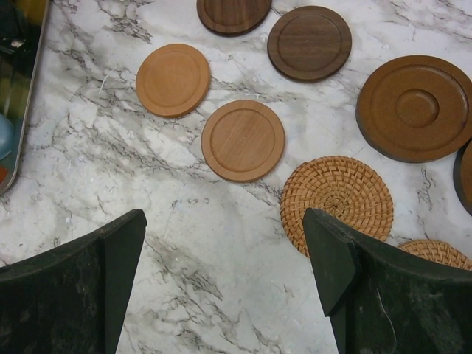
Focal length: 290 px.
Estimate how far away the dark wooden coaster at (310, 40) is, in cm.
31.1
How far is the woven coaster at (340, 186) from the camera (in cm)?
27.9
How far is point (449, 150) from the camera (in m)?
0.270
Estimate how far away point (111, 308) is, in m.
0.108
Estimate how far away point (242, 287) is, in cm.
29.2
